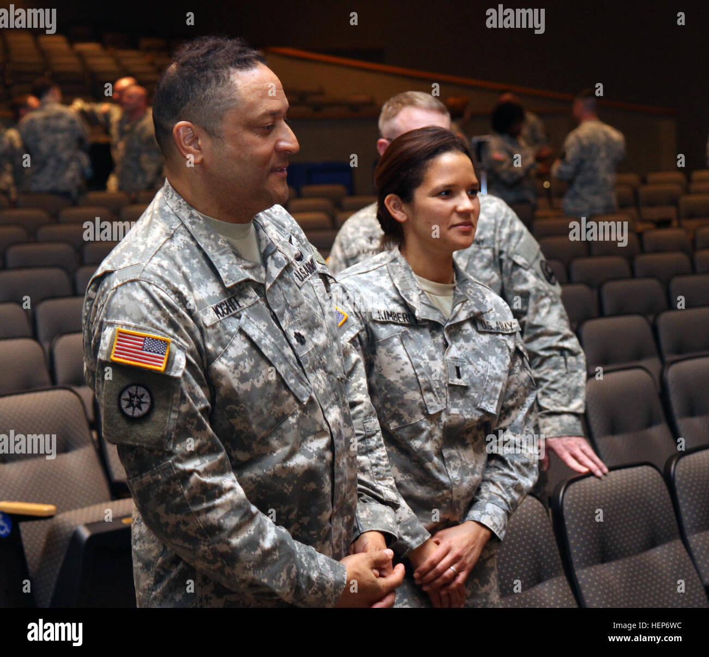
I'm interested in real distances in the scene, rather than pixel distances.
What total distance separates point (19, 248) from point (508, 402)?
360cm

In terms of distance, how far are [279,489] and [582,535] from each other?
1056 millimetres

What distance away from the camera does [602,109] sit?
10266 millimetres

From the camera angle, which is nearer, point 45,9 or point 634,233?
point 634,233

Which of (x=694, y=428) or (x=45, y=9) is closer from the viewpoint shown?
(x=694, y=428)

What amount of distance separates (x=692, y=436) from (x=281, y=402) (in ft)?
7.36

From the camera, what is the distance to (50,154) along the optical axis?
21.5 feet

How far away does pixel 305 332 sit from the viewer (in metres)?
1.20

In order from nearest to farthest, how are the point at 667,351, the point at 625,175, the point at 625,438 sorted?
the point at 625,438 → the point at 667,351 → the point at 625,175

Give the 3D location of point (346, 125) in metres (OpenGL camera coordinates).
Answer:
(-0.09, 2.31, -9.38)

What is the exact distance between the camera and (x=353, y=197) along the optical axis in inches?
263

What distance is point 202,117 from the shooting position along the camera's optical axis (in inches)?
43.6

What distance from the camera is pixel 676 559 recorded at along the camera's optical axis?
2.04 metres

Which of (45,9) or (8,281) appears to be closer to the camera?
(8,281)

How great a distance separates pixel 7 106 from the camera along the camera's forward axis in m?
9.62

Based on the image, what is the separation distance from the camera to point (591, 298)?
3.96 meters

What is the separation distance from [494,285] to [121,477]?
4.25 ft

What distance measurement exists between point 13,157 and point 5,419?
5.46m

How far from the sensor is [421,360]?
1.51m

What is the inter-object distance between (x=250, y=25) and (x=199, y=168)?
11841 mm

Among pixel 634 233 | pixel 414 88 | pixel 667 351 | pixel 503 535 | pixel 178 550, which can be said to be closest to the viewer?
pixel 178 550

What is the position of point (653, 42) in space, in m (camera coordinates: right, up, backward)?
(3.76, 3.59, -10.32)

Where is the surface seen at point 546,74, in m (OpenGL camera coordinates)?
(2.58, 3.41, -11.03)
